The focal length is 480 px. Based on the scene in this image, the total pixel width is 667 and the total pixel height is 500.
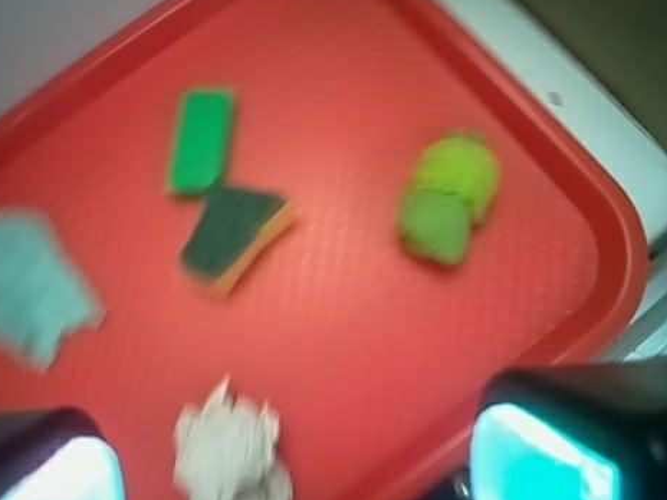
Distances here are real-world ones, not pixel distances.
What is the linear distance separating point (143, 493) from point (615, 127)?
1.113ft

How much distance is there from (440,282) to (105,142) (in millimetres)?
215

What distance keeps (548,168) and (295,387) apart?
0.607 ft

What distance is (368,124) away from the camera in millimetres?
281

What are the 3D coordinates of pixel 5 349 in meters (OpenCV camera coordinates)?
(-0.186, 0.057, 0.251)

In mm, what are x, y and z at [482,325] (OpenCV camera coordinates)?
(78, 40, 253)

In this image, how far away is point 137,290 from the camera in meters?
0.259

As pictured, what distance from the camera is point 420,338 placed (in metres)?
0.252

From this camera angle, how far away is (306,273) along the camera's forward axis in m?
0.260

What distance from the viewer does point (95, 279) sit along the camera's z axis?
0.261 meters

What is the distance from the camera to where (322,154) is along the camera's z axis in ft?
0.907

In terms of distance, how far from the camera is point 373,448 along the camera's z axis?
240 mm

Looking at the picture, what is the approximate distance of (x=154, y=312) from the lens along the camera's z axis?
257 millimetres

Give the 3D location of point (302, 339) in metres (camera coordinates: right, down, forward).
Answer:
(-0.016, 0.048, 0.253)

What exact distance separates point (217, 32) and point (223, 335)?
0.626ft

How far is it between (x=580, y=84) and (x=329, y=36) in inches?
6.20

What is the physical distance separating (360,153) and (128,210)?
13.9 centimetres

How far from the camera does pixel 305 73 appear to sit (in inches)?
11.33
